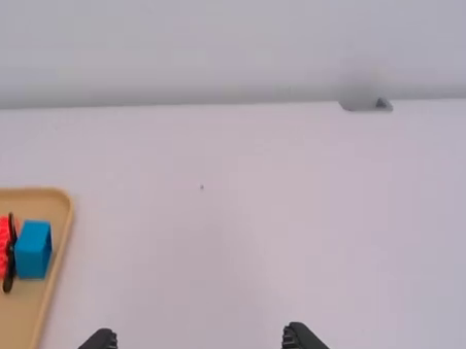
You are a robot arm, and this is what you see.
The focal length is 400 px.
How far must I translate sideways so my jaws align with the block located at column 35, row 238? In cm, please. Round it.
12 cm to the left
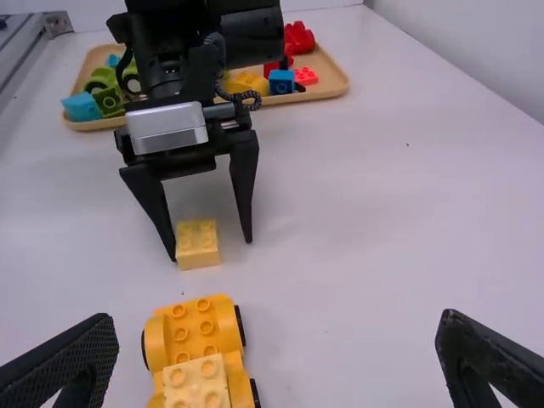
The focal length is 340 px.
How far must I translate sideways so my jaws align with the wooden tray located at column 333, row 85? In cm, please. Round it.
8 cm to the right
